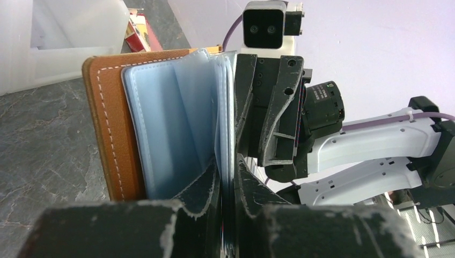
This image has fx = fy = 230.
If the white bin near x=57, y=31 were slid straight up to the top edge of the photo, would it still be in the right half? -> no
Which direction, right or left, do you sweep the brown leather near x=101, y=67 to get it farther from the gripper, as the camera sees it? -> left
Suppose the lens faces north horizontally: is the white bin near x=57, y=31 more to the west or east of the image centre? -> west
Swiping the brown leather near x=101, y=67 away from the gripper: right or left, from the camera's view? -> left
